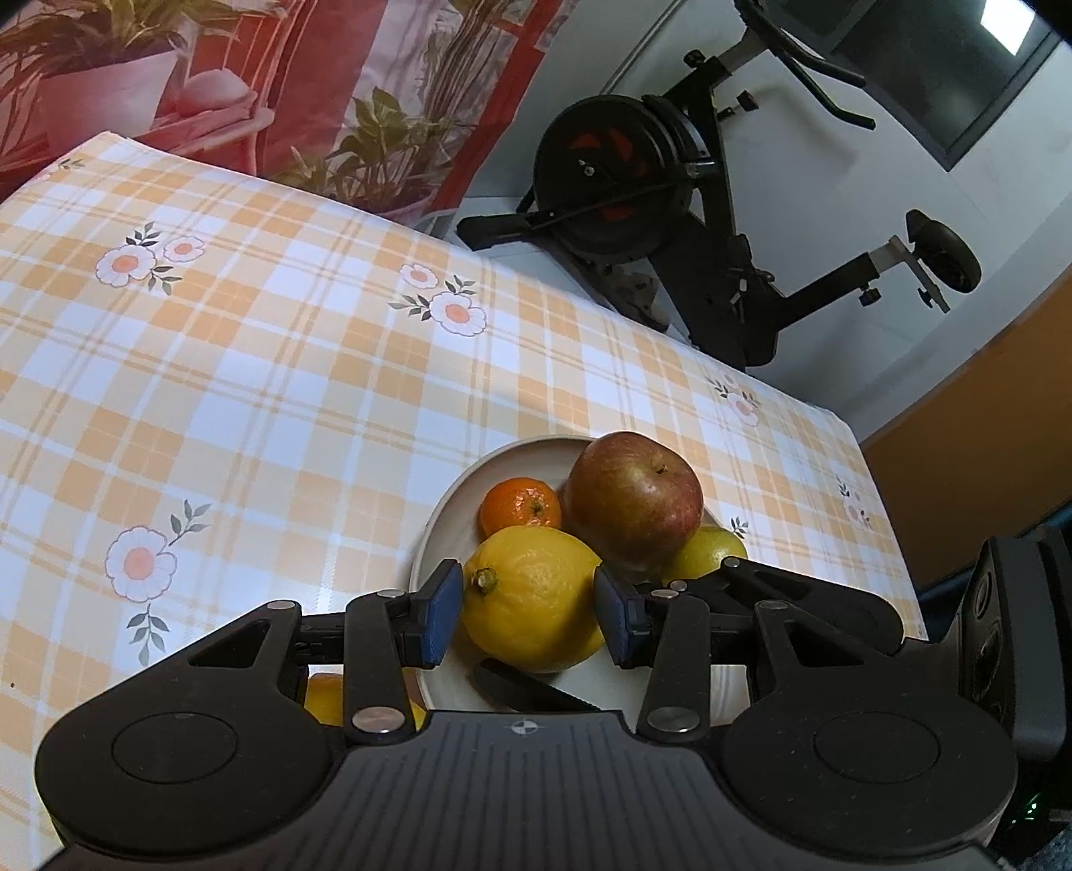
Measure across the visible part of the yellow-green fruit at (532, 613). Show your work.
True size ≈ 4.7 cm
Edges: (532, 526), (532, 671)
Size in pixels = 671 − 526 = 145 px
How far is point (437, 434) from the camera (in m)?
0.248
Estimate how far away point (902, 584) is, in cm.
41.6
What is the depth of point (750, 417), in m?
0.418
